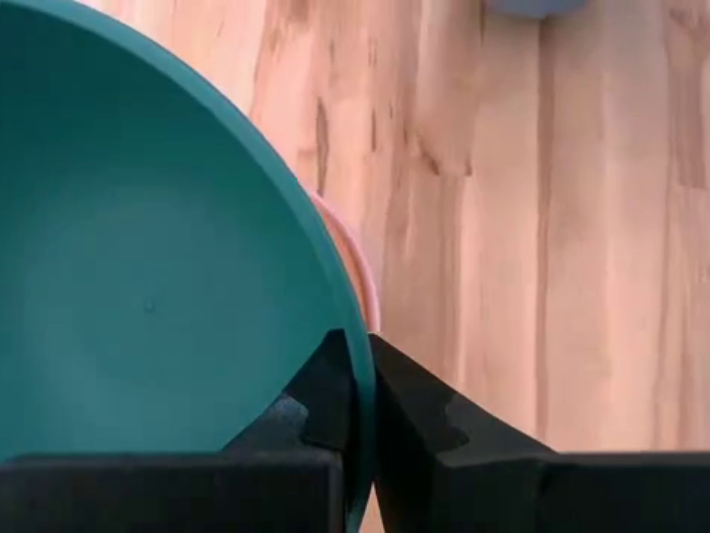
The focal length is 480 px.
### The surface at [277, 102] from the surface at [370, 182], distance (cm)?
10.7 cm

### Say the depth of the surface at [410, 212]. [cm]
35.3 cm

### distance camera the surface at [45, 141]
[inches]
4.4 in

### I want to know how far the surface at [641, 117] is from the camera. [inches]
13.9 in

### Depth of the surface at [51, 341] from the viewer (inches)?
5.1 in

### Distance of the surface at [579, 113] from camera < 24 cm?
No

